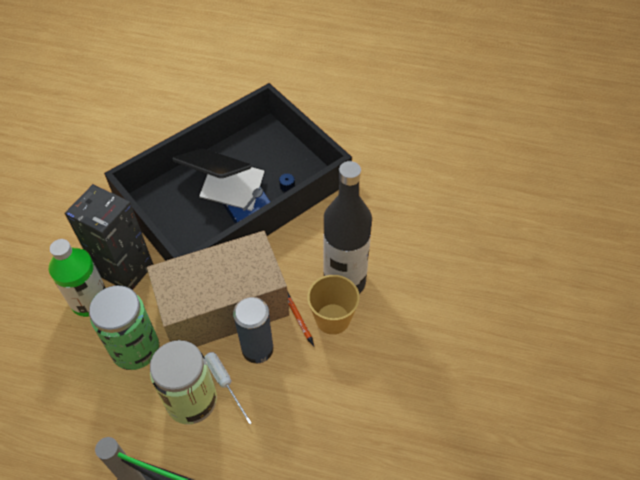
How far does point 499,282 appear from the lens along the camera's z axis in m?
1.206

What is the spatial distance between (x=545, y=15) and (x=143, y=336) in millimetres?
1206

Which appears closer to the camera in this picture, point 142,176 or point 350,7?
point 142,176

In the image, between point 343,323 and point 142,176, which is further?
point 142,176

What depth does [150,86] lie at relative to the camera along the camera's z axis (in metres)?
1.494

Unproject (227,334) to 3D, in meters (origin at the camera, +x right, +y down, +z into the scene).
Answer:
(-0.155, 0.158, 1.142)

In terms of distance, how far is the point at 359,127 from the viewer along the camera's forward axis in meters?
1.422

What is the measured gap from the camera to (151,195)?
1317 millimetres

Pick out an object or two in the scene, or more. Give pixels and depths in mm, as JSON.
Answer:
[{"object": "pen", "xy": [300, 320], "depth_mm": 1153}, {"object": "jar", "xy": [183, 382], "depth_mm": 953}]

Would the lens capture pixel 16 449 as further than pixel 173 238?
No

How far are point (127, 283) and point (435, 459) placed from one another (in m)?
0.585

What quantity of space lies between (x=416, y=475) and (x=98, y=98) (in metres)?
1.013

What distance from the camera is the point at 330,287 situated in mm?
1145

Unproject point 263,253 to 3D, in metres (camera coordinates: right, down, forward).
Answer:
(-0.093, 0.022, 1.124)

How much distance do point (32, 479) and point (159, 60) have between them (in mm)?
928

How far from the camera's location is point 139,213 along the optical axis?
1203mm

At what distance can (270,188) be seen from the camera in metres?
1.326

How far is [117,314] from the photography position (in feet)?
3.309
